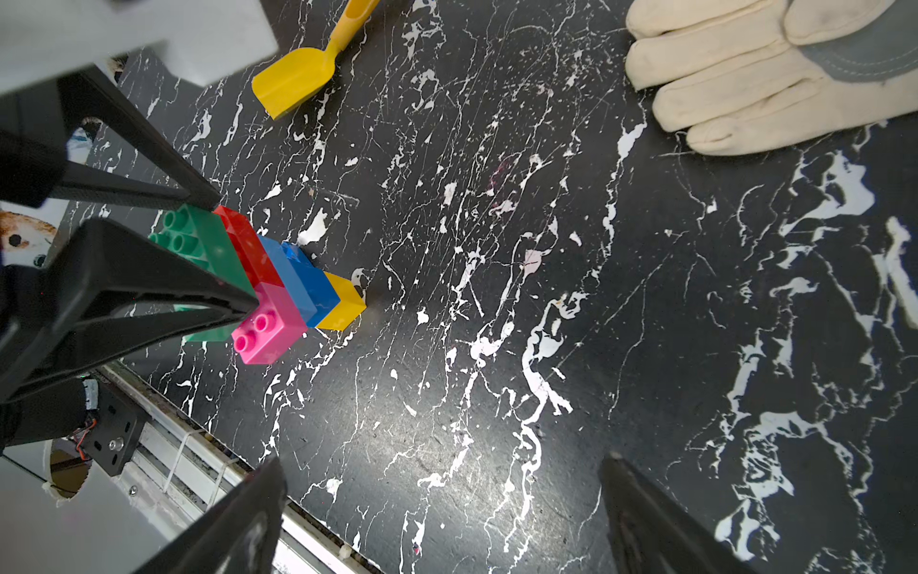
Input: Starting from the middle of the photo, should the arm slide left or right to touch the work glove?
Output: Right.
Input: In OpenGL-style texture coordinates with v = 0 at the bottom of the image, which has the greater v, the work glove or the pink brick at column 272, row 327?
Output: The work glove.
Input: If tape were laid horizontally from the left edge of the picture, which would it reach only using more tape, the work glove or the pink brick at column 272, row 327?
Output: The work glove.
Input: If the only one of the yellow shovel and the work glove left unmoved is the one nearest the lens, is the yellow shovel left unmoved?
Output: No.
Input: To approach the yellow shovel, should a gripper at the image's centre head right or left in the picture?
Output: Left.
